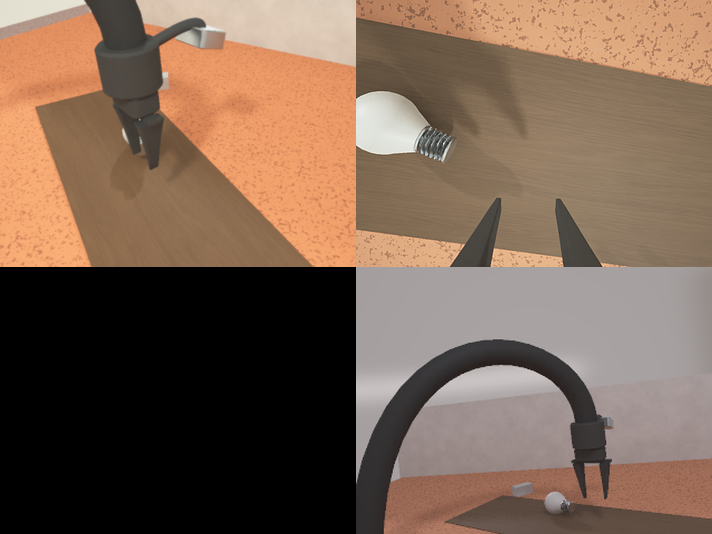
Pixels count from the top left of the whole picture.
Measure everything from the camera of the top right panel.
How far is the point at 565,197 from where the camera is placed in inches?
8.90

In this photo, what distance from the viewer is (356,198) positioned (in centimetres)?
22.4

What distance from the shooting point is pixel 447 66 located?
187 millimetres

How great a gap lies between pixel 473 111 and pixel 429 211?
128 millimetres

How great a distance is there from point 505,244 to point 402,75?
213mm

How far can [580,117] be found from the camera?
201 mm

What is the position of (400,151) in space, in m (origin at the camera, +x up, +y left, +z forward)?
(-0.015, 0.110, 0.168)

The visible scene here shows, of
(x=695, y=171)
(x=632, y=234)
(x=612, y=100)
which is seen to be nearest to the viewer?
(x=612, y=100)

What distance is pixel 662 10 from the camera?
0.178 meters

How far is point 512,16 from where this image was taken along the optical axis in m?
0.178

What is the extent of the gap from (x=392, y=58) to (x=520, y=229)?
0.220 meters

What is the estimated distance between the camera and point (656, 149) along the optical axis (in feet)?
0.694

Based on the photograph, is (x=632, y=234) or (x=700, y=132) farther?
(x=632, y=234)

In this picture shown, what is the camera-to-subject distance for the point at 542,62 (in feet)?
0.612

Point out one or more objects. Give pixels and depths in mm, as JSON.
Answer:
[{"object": "bulb", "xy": [398, 128], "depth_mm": 157}]

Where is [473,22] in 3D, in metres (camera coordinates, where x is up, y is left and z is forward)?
(0.098, 0.054, 0.179)

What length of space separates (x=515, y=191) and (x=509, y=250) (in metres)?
0.084

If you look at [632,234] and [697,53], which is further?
[632,234]
